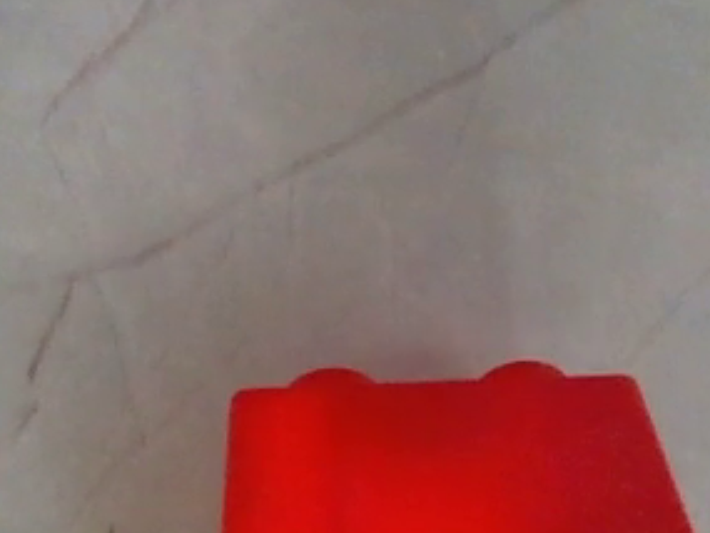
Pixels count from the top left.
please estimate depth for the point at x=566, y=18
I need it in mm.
around 102 mm
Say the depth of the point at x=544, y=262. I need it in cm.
around 10.1 cm
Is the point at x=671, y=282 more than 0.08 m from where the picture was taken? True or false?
true
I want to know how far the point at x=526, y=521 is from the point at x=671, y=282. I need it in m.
around 0.047 m
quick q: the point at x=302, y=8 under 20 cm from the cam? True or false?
true
